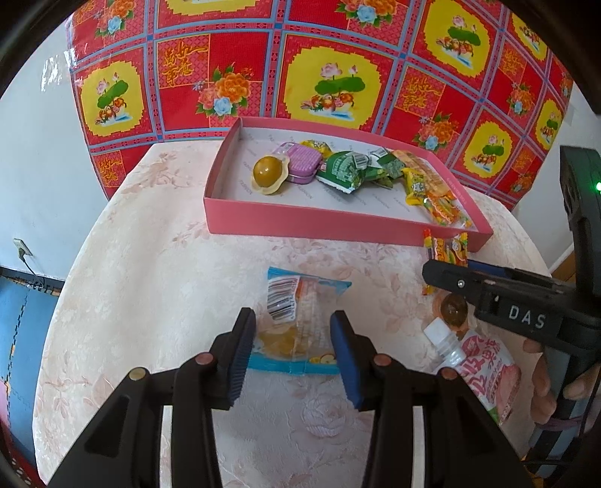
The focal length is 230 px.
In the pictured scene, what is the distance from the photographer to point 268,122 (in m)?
0.248

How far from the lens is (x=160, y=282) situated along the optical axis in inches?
5.21

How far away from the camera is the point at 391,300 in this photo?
14.9cm

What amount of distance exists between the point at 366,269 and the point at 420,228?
0.188 ft

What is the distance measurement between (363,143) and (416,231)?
6.67 inches

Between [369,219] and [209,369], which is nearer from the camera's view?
[209,369]

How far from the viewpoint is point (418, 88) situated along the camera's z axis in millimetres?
204

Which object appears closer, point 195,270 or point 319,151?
point 195,270

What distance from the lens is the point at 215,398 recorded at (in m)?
0.061

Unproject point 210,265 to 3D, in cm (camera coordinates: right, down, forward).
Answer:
(-5.4, 0.7, 14.6)

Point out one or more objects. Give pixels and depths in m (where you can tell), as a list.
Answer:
- wall socket (22, 246)
- blue-edged clear packet (300, 322)
- table (150, 270): 0.135 m

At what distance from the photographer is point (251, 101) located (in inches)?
8.92

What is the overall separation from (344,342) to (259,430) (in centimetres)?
6.3

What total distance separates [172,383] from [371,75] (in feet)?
1.060

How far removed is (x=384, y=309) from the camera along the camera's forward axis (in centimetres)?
14.3

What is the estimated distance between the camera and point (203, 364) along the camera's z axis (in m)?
0.071

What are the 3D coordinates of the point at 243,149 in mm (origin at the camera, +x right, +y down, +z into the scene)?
(-56, -123, 242)

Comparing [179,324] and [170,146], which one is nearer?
[179,324]
